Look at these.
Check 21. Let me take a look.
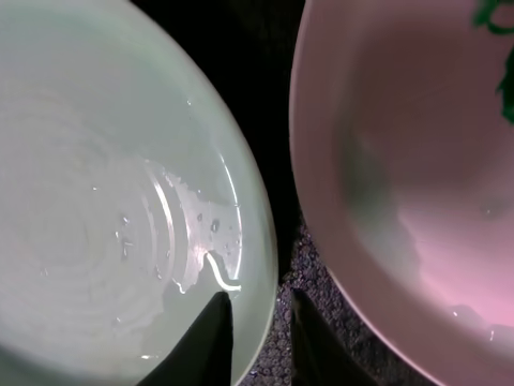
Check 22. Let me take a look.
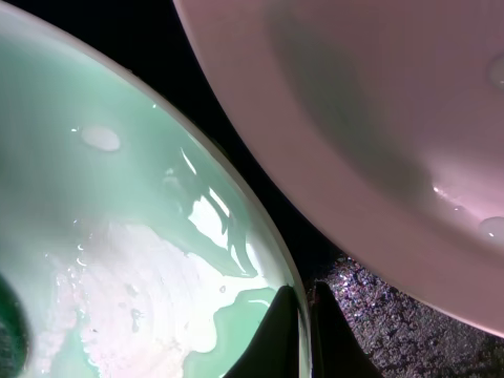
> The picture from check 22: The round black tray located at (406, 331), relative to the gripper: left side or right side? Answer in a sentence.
The round black tray located at (406, 331) is positioned to the gripper's right.
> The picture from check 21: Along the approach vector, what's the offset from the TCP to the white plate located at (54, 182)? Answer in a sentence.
Along the gripper's pointing direction, the white plate located at (54, 182) lies ahead of the fingertips by 4.9 cm.
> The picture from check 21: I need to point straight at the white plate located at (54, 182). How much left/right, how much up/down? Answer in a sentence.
The planar move that aligns the end effector with the white plate located at (54, 182) is 7.7 cm left and 1.9 cm up.
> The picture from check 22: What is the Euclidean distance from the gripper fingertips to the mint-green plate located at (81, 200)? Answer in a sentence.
The separation between the fingertips and the mint-green plate located at (81, 200) measures 7.0 cm.
